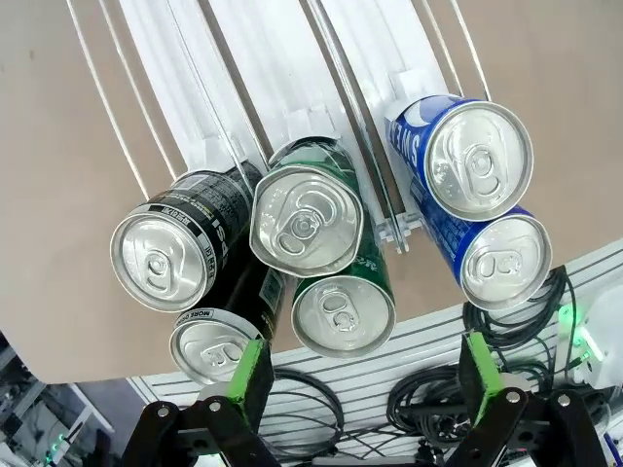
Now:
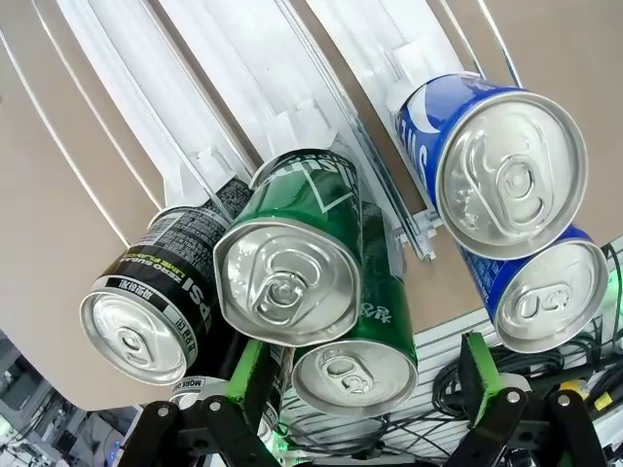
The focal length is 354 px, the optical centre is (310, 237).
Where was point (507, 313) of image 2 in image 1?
[470, 271]
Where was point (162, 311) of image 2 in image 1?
[196, 236]
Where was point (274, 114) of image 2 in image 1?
[290, 112]
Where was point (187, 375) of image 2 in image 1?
[198, 305]
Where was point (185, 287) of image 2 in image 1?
[214, 224]
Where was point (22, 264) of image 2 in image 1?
[17, 220]
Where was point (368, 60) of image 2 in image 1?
[375, 81]
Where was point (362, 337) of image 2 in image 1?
[355, 275]
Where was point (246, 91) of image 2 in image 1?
[270, 90]
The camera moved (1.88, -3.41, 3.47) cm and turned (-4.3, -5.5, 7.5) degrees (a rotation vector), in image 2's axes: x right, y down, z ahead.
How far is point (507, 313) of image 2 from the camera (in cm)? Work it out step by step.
Same point in image 1: (470, 271)
Lens distortion: too large to triangulate
Depth ≈ 11.2 cm
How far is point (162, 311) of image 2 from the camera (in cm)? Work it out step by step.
Same point in image 1: (196, 236)
Lens distortion: too large to triangulate
Depth ≈ 12.4 cm
